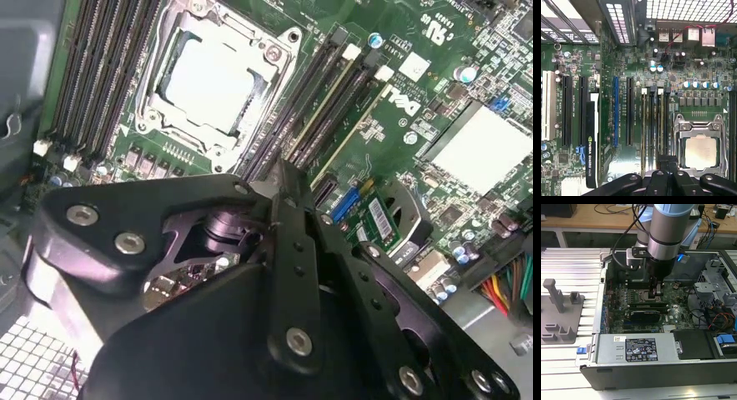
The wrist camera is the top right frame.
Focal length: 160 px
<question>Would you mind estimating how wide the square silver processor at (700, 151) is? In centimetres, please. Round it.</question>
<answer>4 centimetres.</answer>
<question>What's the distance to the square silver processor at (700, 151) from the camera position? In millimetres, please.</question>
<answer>218 millimetres.</answer>
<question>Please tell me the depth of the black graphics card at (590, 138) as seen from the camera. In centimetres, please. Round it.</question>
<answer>15 centimetres.</answer>
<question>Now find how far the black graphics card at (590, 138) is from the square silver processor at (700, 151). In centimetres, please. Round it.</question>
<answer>14 centimetres.</answer>
